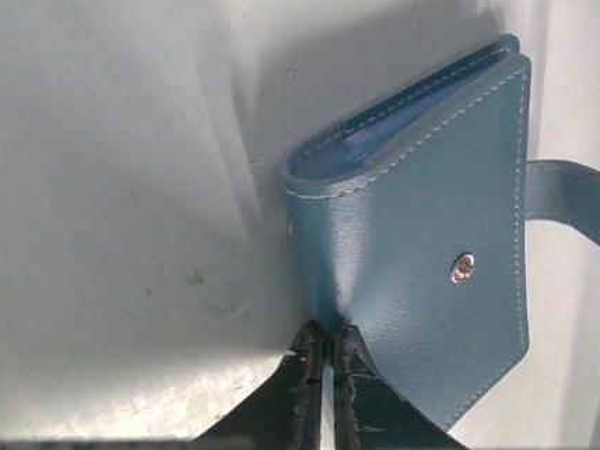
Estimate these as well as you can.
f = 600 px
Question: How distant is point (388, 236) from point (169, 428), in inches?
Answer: 2.5 in.

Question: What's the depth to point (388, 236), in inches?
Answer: 5.2 in.

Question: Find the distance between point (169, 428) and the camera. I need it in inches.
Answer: 5.3 in.

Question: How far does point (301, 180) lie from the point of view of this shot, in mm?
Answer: 122 mm.

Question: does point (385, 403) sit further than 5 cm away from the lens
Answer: Yes.

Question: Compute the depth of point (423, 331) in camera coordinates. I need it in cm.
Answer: 15.3 cm.

